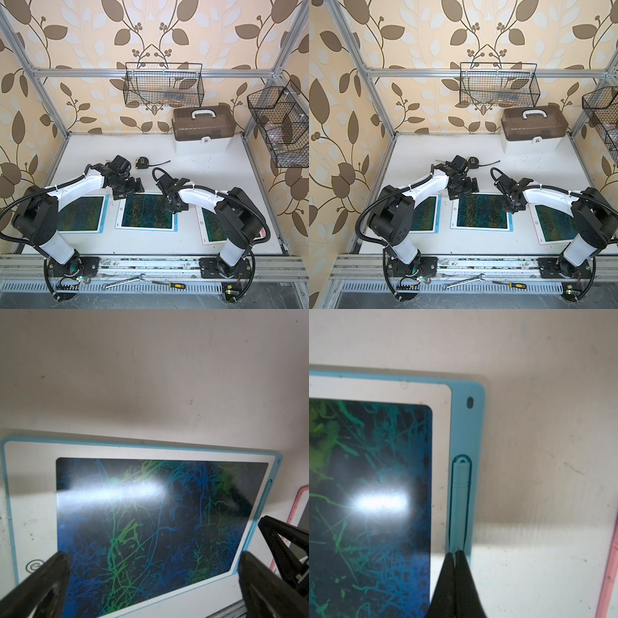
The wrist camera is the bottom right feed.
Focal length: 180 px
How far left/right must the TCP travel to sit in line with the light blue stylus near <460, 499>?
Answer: Right: 0.2 in
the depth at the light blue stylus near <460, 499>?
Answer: About 3.9 in
